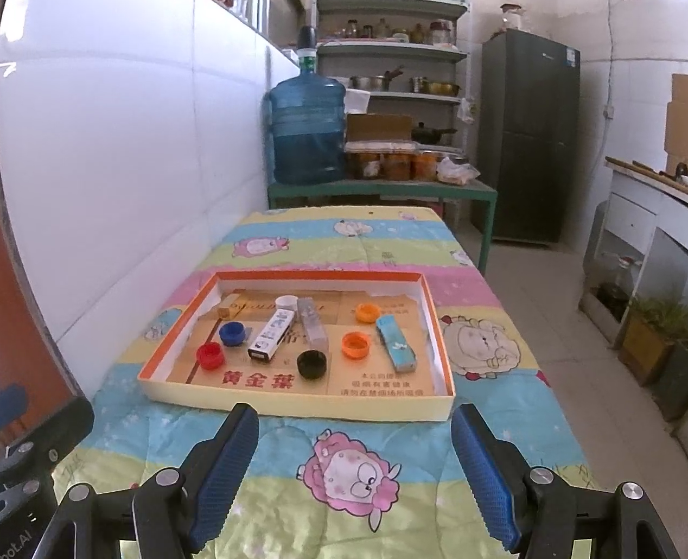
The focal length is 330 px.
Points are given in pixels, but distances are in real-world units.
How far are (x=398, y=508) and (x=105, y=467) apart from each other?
0.851ft

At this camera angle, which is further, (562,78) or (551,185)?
(551,185)

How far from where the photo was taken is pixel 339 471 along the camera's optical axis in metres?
0.227

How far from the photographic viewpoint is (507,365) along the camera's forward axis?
328 millimetres

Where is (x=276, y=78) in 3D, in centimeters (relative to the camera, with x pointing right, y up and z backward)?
(-26.8, 79.8, -113.4)

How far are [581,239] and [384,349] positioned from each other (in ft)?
7.418

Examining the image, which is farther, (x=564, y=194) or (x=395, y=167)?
(x=564, y=194)

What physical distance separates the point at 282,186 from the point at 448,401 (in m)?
1.020

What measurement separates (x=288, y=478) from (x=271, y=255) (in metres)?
0.435

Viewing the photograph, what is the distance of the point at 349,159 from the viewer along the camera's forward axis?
1166 mm

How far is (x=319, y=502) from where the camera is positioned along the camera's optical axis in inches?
7.99

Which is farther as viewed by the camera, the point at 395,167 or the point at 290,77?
the point at 290,77

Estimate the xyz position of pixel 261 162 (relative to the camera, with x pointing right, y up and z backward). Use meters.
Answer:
(-0.268, 0.385, -1.023)

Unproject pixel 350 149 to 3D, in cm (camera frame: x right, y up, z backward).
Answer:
(1.9, 46.9, -114.3)

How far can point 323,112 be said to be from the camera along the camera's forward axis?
105.1 centimetres

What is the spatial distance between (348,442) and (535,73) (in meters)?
2.240

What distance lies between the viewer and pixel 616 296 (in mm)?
1149

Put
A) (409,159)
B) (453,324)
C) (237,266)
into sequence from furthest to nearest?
(409,159), (237,266), (453,324)

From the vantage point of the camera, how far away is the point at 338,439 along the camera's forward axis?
0.255 metres

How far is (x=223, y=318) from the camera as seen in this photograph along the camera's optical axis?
40.2cm

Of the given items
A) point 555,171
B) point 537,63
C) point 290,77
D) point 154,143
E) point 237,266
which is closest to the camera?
point 154,143

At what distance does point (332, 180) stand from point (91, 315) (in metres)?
0.952

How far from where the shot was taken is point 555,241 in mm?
2062
